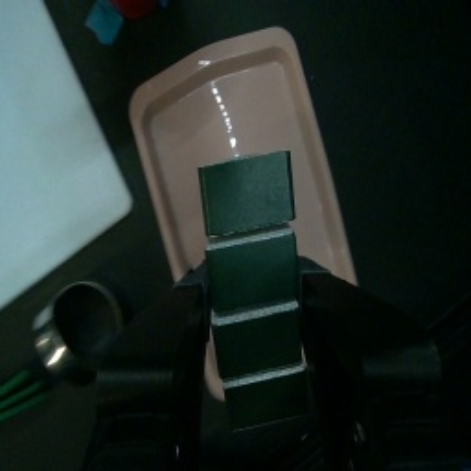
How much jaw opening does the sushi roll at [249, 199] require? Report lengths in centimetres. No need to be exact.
Somewhere near 3 centimetres.
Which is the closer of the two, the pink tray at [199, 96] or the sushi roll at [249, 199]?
The sushi roll is closer to the camera.
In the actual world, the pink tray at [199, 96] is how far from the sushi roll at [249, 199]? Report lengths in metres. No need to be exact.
Just about 0.18 metres.
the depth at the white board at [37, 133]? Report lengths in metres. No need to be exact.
Maybe 0.23 metres.
